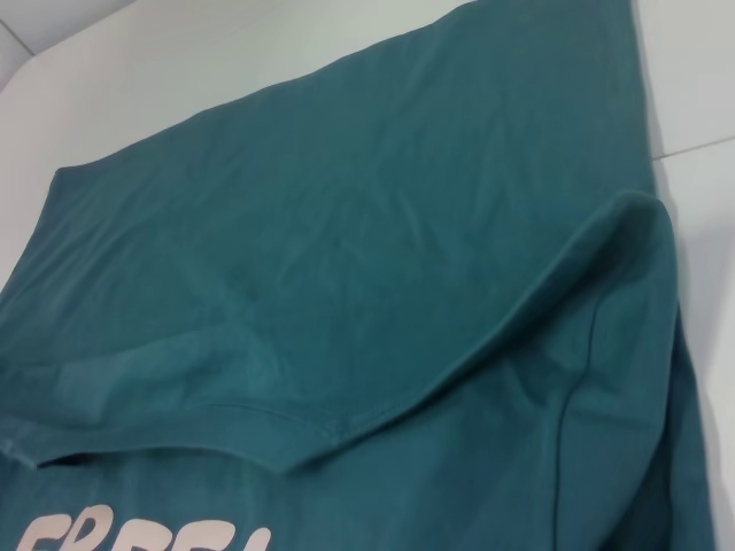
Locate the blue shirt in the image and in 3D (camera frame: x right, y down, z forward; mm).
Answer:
[345,230], at (-17, -29, 414)

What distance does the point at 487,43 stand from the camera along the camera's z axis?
0.465 m

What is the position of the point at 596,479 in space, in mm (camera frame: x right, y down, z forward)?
(78, 71, 247)

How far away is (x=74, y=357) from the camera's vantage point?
47.5 cm

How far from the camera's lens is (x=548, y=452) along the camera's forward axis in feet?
0.853

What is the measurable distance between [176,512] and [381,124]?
0.272m

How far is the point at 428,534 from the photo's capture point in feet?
0.862

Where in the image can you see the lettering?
(138,540)

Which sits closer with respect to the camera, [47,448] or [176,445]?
[176,445]

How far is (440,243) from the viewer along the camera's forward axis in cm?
36.6

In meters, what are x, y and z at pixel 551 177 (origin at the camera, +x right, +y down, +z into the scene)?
(0.091, -0.052, 0.357)

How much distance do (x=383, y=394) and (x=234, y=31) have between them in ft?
1.737

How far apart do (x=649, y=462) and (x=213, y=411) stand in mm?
220

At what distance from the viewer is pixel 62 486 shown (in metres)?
0.394

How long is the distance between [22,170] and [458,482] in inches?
27.32

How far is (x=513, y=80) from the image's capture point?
425 mm

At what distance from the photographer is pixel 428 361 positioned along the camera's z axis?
31.8 centimetres

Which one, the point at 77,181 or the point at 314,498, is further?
the point at 77,181

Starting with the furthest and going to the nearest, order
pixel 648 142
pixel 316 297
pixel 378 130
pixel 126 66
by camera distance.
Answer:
pixel 126 66 → pixel 378 130 → pixel 316 297 → pixel 648 142
